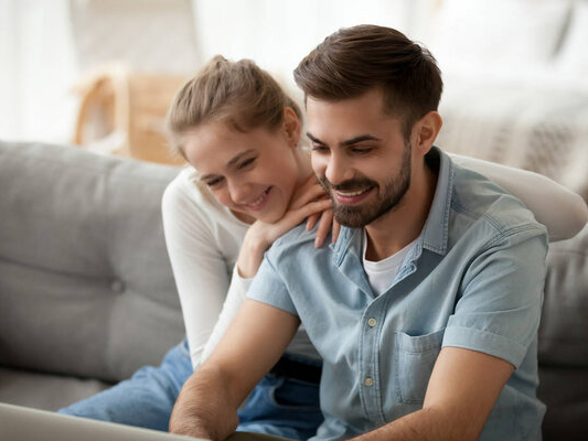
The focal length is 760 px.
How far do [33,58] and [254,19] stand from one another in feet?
5.05

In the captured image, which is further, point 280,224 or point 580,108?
point 580,108

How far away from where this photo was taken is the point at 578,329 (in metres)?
1.45

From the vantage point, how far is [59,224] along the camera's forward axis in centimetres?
184

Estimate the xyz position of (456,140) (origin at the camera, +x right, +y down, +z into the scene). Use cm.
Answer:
(73, -36, 342)

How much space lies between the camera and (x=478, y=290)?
3.70 ft

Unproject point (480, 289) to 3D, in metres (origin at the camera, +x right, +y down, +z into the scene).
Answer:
(0.28, 0.10, 1.13)

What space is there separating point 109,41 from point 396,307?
9.36 feet

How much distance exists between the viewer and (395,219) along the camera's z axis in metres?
1.26

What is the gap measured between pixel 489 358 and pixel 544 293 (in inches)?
17.6

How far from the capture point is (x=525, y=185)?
4.22 ft

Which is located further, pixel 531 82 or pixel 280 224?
pixel 531 82

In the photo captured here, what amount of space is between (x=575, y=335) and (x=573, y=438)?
225mm

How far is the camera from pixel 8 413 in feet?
3.11

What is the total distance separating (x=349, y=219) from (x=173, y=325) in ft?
2.41

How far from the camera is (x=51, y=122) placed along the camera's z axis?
3776mm

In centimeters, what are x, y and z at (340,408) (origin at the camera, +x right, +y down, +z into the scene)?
(8, 34, 135)

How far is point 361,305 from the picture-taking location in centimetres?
129

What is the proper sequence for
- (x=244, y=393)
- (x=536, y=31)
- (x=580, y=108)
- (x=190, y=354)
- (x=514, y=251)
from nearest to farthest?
(x=514, y=251) → (x=244, y=393) → (x=190, y=354) → (x=580, y=108) → (x=536, y=31)

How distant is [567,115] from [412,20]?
6.56 ft

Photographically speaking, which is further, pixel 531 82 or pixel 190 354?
pixel 531 82

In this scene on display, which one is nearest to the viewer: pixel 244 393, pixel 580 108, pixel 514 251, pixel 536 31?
pixel 514 251

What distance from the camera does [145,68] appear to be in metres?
3.81
